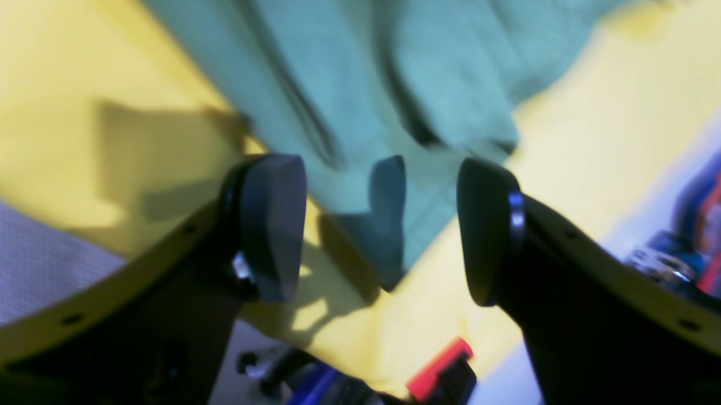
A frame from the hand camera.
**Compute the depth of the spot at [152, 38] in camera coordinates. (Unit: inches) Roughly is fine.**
4 inches

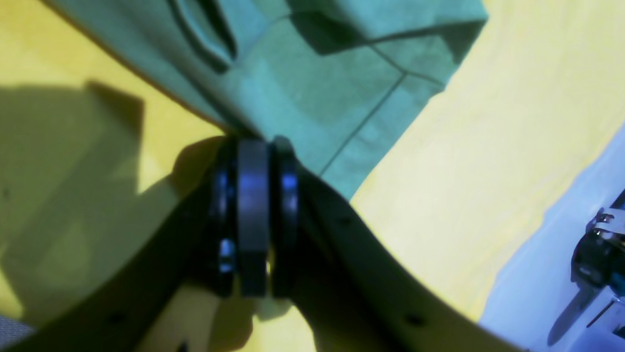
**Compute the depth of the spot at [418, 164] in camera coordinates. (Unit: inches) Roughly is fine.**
7 inches

